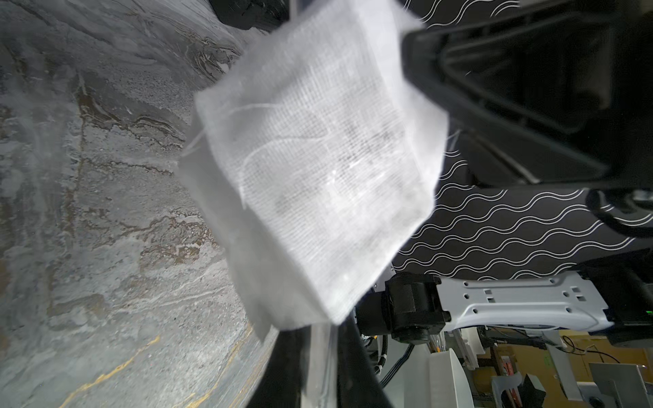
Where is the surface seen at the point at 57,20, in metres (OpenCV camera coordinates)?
(-0.217, -0.133, 0.187)

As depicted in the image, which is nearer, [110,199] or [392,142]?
[392,142]

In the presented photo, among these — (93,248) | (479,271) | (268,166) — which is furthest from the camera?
(479,271)

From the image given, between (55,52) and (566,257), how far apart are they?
82.6 centimetres

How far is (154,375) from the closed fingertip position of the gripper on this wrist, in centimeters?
16.3

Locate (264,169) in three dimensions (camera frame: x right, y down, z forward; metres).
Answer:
(-0.015, -0.006, 0.061)

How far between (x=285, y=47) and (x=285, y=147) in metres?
0.025

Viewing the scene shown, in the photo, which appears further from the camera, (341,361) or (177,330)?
(177,330)

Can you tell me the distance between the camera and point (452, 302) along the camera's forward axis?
12.71 inches

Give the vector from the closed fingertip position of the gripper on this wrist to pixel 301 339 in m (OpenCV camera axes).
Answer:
(-0.006, -0.009, -0.027)

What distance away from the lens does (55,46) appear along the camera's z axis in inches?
7.09

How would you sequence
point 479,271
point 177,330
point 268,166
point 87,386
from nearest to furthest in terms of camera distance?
point 268,166 → point 87,386 → point 177,330 → point 479,271

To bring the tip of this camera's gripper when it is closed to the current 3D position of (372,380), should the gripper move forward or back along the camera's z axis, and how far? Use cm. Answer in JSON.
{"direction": "back", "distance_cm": 3.4}

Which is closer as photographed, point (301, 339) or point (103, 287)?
point (301, 339)

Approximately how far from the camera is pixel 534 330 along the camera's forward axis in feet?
1.039

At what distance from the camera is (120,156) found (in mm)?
195

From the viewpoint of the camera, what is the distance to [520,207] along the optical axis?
1.640 feet

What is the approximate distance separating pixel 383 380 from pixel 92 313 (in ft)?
1.243

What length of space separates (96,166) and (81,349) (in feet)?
0.393

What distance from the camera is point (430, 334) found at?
0.330 meters

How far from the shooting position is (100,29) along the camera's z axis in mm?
212

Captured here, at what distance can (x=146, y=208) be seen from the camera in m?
0.199

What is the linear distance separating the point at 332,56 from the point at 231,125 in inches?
1.27

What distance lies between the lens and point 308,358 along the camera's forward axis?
0.216 ft

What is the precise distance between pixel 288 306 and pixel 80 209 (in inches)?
7.43

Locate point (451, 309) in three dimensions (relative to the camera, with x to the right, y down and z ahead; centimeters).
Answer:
(18.2, 15.2, 31.9)

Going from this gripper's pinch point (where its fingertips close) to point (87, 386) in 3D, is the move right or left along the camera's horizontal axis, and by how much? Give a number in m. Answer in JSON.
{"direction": "left", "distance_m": 0.145}
